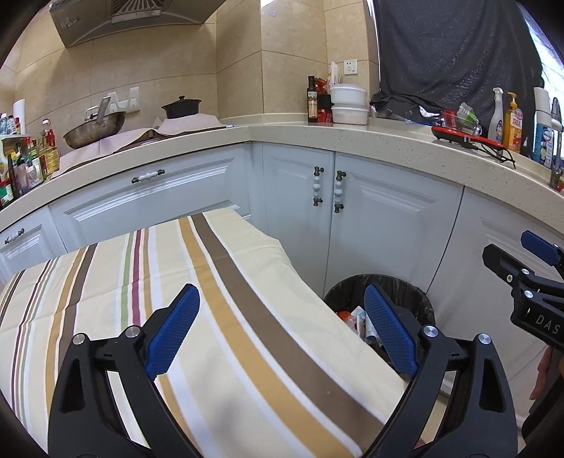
(1) Give me the depth of the surface at (394, 135). No need to be exact. Tell me briefly.
Solution: That's 37 cm.
(2) Tell me if the surface at (157, 157) is nearer to the camera than 120 cm.
Solution: yes
(3) Depth-wise, which is further back, the surface at (280, 62) or the surface at (440, 251)? Tell me briefly.
Solution: The surface at (280, 62) lies farther out.
(4) Which is farther out, the surface at (352, 351) or the surface at (349, 310)? Tell me briefly.
Solution: The surface at (349, 310) is deeper.
(5) Length of the straight line joining the surface at (394, 135) and the surface at (349, 310)? No need to be exact. Tell me briefly.
Solution: roughly 45 cm
